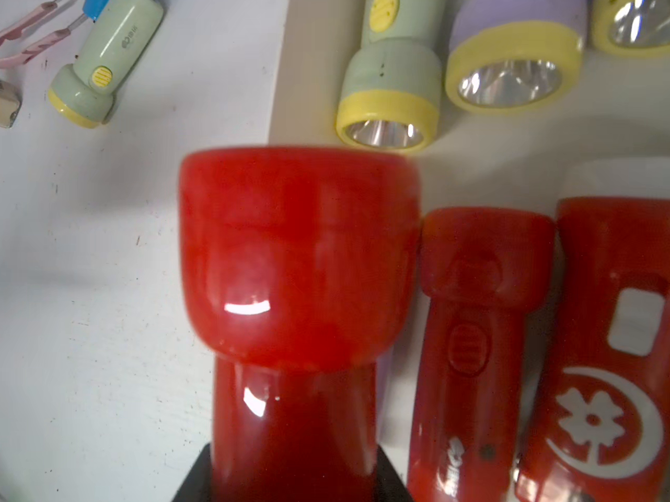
Operator: Panning which way, right or left, would bring the red flashlight at (662, 224) through the centre of the view before it exits?
Robot: right
Operator: A person stands opposite the camera, facing it. Is 'reach right from the pale green flashlight at (83, 87)' the right advice for getting the red flashlight at (662, 224)?
Robot: no
Operator: Which would a lidar pulse from the camera bounce back from sooner: the pale green flashlight at (83, 87) or the red flashlight at (662, 224)?
Robot: the red flashlight
Operator: For an observer way out past the red flashlight at (662, 224) and the pale green flashlight at (83, 87), facing the camera, which would be the background object, the red flashlight at (662, 224) or the pale green flashlight at (83, 87)?
Robot: the red flashlight
